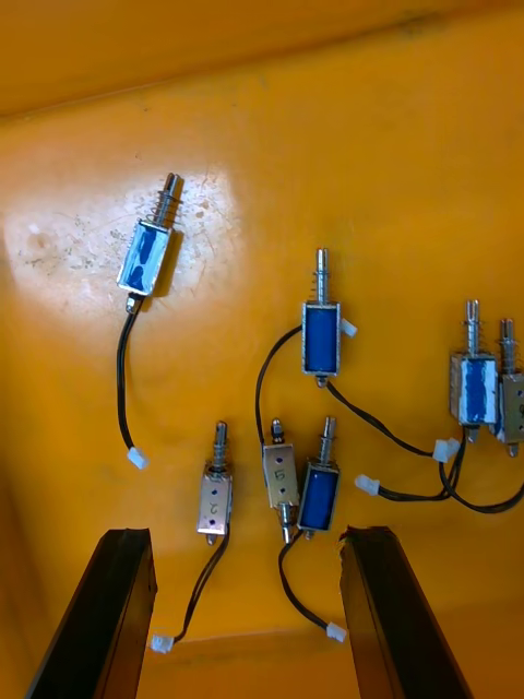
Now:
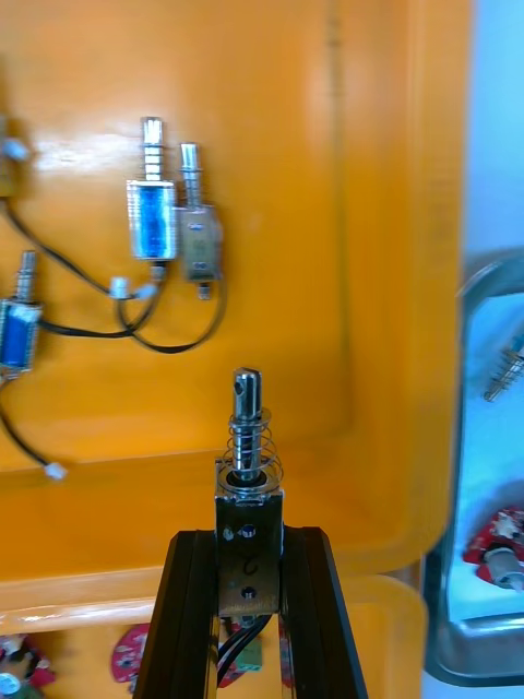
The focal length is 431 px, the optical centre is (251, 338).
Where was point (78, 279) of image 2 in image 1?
[376, 439]
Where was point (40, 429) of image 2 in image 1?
[320, 588]
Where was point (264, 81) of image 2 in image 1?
out of view
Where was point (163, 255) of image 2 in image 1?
[483, 419]
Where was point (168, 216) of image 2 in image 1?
[489, 384]
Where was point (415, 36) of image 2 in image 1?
out of view
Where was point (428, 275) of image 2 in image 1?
out of view
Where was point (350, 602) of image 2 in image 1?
out of view
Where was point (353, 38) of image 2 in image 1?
out of view
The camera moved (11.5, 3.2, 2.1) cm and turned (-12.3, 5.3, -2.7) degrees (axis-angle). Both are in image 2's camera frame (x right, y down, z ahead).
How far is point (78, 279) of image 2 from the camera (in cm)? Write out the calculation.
Match in image 1: (376, 439)
Lens distortion: small
With the camera's turn undone = (376, 439) rotated by (12.3, -5.3, 2.7) degrees = (328, 348)
Shift in x = 328 - 78 = 250 px
Pixels from centre = 328 - 251 = 77 px
Depth = (focal length * move right - pixels from centre * move ahead) / shift = (431 * 11.5 - 77 * 2.1) / 250 = (4956.5 - 161.7) / 250 = 4794.8 / 250 = 19.2 cm
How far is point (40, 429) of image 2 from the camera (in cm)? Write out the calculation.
Match in image 1: (320, 588)
Lens distortion: small
With the camera's turn undone = (320, 588) rotated by (12.3, -5.3, 2.7) degrees = (266, 477)
Shift in x = 266 - 40 = 226 px
Pixels from centre = 266 - 251 = 15 px
Depth = (focal length * move right - pixels from centre * move ahead) / shift = (431 * 11.5 - 15 * 2.1) / 226 = (4956.5 - 31.5) / 226 = 4925 / 226 = 21.8 cm
